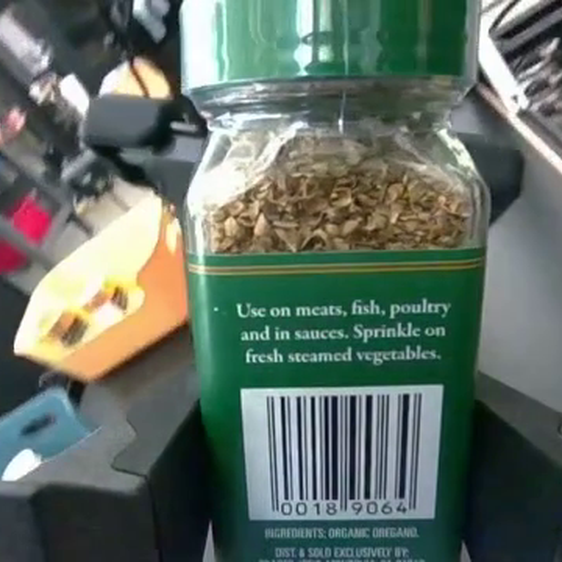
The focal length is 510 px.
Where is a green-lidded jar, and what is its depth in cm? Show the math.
Pixel: (336, 217)
Endpoints: (190, 282), (483, 279)
Size in the image = sqrt((483 - 190)^2 + (282 - 279)^2) = 293 px
True size: about 4.2 cm
Depth = focal length * true size / size in the image = 510 * 4.2 / 293 = 7.3 cm
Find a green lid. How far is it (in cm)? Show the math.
Pixel: (253, 39)
Endpoints: (183, 44), (475, 44)
Size in the image = 475 - 183 = 292 px
True size: about 4.2 cm
Depth = focal length * true size / size in the image = 510 * 4.2 / 292 = 7.3 cm
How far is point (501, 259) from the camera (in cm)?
48.3
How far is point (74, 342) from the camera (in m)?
0.742
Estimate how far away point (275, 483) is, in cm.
7.7
